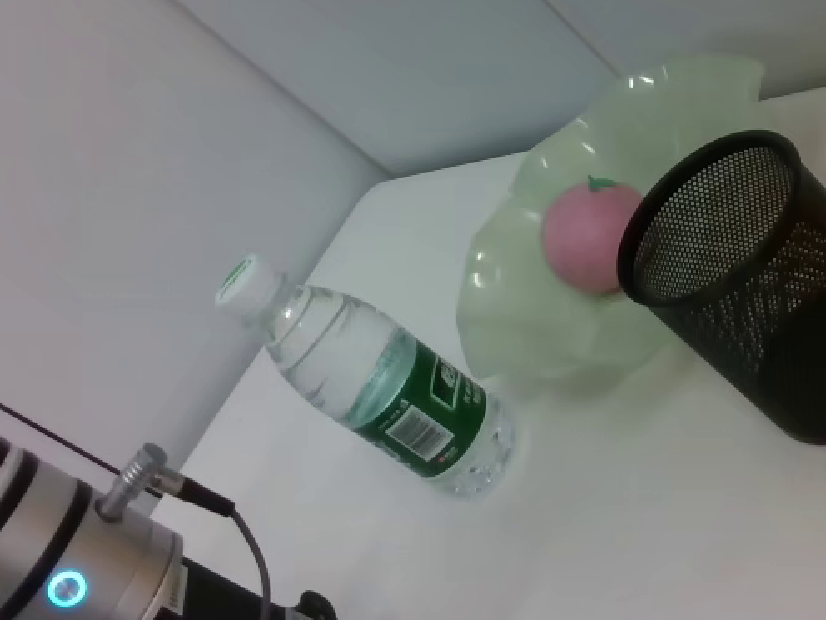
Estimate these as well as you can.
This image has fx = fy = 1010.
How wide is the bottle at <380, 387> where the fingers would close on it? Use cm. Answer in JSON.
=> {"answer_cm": 5.9}
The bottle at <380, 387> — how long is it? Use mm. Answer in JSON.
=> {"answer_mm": 181}
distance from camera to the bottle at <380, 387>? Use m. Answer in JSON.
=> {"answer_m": 0.513}
